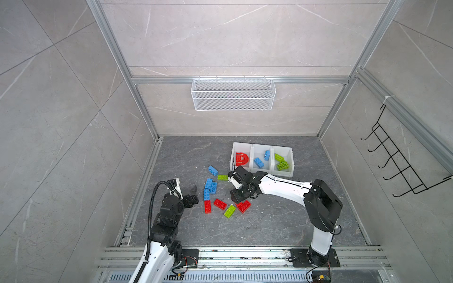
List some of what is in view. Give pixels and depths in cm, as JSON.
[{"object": "blue lego brick", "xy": [207, 191], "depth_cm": 93.9}, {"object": "red lego brick small", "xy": [221, 204], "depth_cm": 89.1}, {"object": "red lego brick upright", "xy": [207, 204], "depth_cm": 89.4}, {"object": "blue lego brick", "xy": [214, 171], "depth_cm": 101.1}, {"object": "black corrugated cable hose", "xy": [164, 182], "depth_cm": 62.3}]
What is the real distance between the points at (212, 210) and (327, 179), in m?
0.692
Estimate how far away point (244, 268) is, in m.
0.733
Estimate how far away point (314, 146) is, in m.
1.182
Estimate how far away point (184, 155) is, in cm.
112.5
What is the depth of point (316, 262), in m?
0.663
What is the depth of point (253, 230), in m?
0.832
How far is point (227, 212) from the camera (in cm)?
86.8
